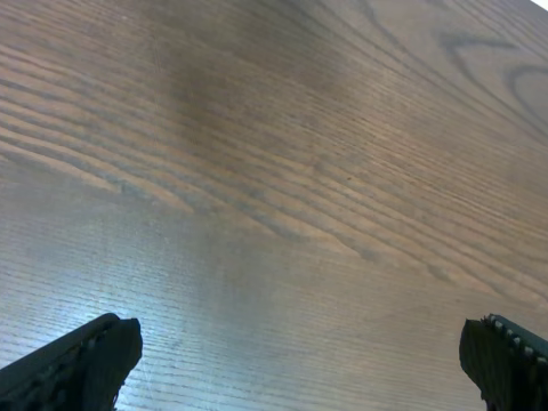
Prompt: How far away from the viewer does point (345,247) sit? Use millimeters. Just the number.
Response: 352

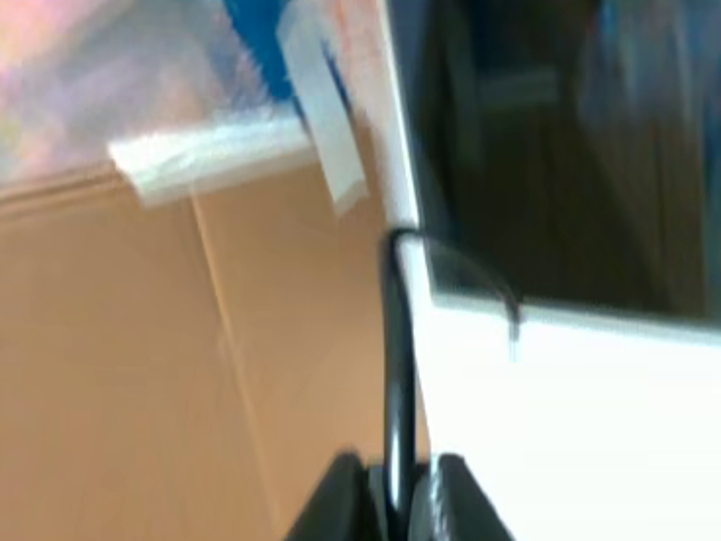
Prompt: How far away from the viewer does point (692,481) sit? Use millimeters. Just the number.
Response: 554

